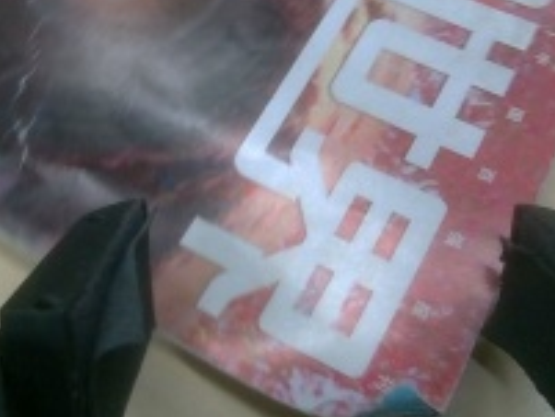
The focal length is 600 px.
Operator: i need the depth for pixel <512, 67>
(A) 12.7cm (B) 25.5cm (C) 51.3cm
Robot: (A) 12.7cm
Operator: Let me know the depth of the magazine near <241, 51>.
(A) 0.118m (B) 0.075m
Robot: (A) 0.118m
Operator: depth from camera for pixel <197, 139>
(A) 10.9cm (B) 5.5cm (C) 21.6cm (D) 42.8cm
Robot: (A) 10.9cm
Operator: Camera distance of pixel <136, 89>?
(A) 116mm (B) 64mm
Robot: (A) 116mm
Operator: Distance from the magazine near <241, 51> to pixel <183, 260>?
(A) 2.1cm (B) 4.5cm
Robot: (B) 4.5cm
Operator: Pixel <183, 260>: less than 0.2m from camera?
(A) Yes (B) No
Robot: (A) Yes
